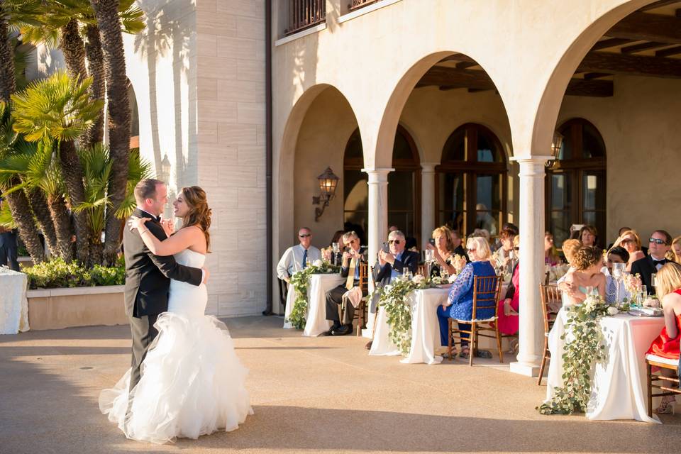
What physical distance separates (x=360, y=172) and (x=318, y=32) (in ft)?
11.3

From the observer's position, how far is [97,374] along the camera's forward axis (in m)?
8.73

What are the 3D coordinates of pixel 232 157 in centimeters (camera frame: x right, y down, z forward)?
(-182, -118, 1335)

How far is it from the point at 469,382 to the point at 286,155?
21.2 ft

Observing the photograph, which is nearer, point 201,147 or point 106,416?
point 106,416

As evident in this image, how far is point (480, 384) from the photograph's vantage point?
8000mm

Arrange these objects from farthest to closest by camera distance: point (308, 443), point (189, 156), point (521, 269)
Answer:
point (189, 156) > point (521, 269) > point (308, 443)

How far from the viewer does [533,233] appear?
844 cm

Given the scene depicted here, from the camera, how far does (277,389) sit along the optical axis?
7.88m

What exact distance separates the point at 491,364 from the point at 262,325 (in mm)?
4634

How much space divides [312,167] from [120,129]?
339cm

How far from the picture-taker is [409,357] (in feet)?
29.9

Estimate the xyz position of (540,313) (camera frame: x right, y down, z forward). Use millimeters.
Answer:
(2134, 925, 8445)

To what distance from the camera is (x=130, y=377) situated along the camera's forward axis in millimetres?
6246

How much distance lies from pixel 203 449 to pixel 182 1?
9.67m

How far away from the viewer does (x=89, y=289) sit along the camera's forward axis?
492 inches

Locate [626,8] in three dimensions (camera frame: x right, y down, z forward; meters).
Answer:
(2.62, -2.00, 7.26)

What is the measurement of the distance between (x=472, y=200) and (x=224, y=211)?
5.68 metres

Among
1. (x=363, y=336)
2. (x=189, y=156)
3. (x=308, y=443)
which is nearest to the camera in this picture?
(x=308, y=443)

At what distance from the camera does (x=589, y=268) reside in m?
7.30

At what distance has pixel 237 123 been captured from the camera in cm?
1341

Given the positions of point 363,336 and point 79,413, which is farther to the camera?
point 363,336

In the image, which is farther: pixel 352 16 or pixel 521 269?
pixel 352 16
